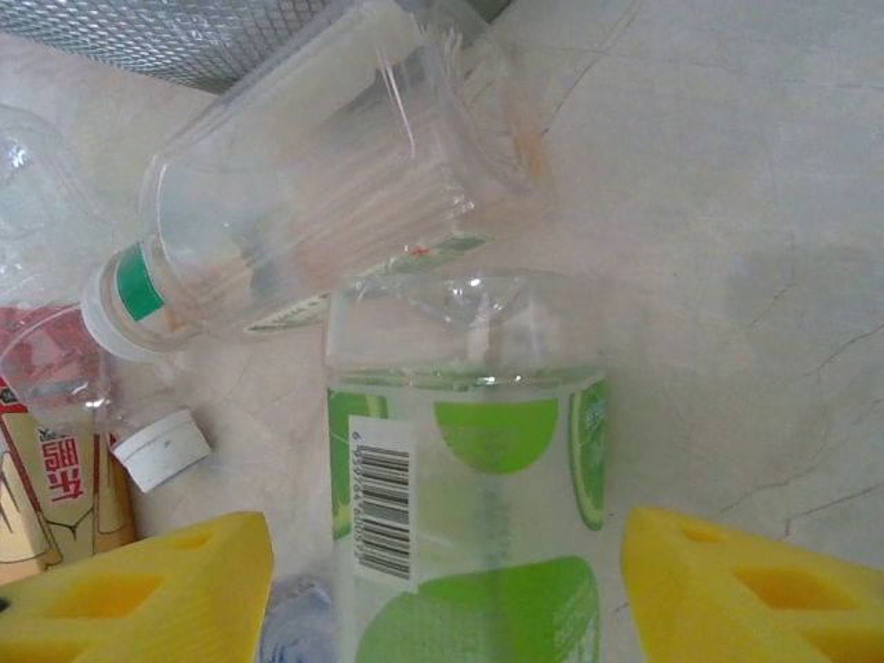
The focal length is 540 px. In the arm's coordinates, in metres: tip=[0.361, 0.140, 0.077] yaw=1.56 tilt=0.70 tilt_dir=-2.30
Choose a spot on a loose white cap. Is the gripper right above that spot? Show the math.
Loose white cap: pixel (160, 448)
Going straight down, the gripper lands at: (571, 457)
Offset right in the image ≈ -0.154 m
Offset up in the image ≈ -0.011 m
Image right, in the arm's axes = (cos(yaw), sin(yaw)) = (cos(1.56), sin(1.56)) = (0.011, 1.000)
Image up, in the arm's axes = (-sin(yaw), cos(yaw)) = (-1.000, 0.011)
Move = offset right × image right + offset up × image up = -0.154 × (0.011, 1.000) + (-0.011) × (-1.000, 0.011) = (0.009, -0.154) m
Target = tip + move = (0.361, 0.140) + (0.009, -0.154) = (0.370, -0.014) m
Length of the move = √(0.009² + (-0.154)²) = 0.154 m
Lined up (within 0.02 m)? 0.154 ≥ 0.02, so no
